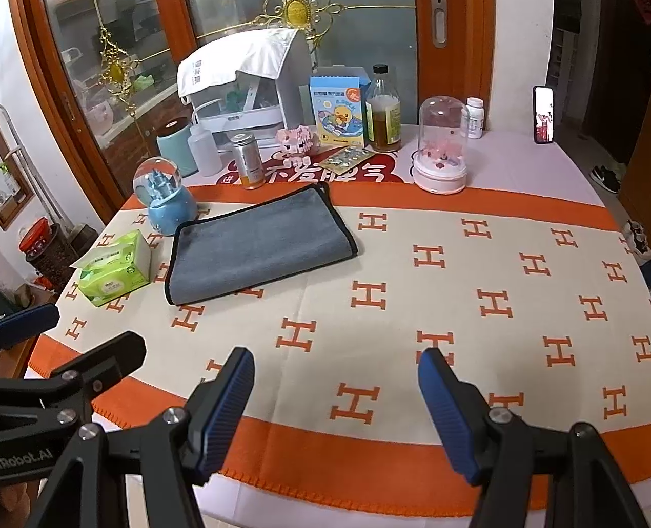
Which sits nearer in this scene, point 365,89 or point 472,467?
point 472,467

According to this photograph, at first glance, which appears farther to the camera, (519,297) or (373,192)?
(373,192)

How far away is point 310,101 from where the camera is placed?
0.74 meters

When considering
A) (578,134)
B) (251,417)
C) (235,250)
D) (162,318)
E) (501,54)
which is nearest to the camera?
(251,417)

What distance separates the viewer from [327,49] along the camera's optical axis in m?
0.69

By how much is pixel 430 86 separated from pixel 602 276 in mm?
607

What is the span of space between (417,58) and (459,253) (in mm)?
544

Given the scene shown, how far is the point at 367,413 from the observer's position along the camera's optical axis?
1.023 ft

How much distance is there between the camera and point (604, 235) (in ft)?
1.37

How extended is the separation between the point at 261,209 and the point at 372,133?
0.30 metres

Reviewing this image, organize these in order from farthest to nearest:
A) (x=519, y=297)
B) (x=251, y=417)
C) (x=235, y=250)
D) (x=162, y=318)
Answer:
(x=235, y=250) > (x=162, y=318) > (x=519, y=297) > (x=251, y=417)

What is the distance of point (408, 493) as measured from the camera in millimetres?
244

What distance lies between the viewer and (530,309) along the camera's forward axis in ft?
1.18

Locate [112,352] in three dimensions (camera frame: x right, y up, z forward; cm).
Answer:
(-9.4, -3.8, 11.1)

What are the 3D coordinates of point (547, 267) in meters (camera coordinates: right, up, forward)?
(0.342, -0.003, 0.398)

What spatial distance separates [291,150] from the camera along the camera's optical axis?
642 mm

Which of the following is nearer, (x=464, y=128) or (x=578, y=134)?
(x=464, y=128)

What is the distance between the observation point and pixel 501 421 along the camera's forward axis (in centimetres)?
7.3

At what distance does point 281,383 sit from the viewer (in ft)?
1.14

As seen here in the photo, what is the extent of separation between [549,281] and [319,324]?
34.6 centimetres

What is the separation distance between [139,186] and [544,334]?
0.69m

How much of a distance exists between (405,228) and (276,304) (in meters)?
0.24

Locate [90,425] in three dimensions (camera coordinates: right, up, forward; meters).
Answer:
(-0.074, -0.050, 0.068)
